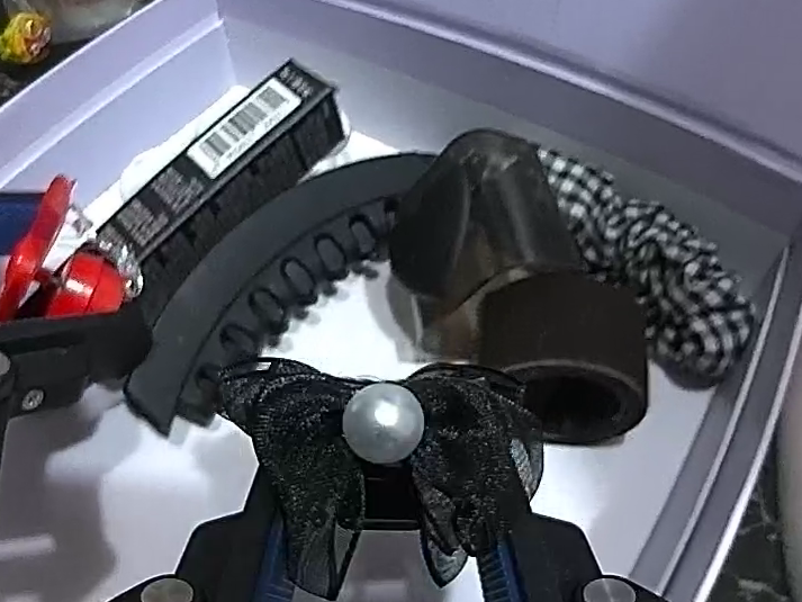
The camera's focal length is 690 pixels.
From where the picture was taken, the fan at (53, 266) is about 6 inches away.
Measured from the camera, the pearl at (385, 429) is 4 inches away.
